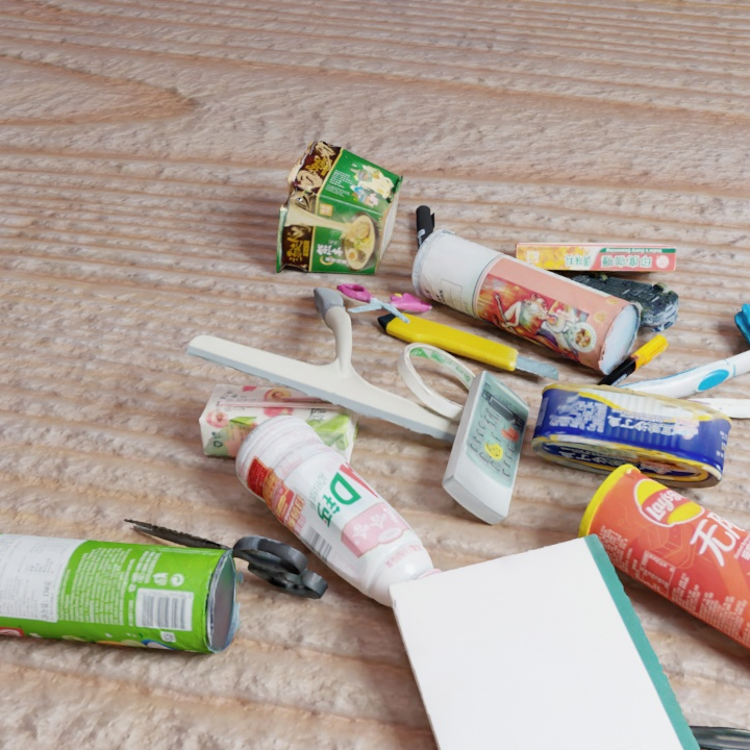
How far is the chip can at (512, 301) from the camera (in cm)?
89.9
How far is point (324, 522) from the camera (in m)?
0.656
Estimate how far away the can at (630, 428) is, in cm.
74.0
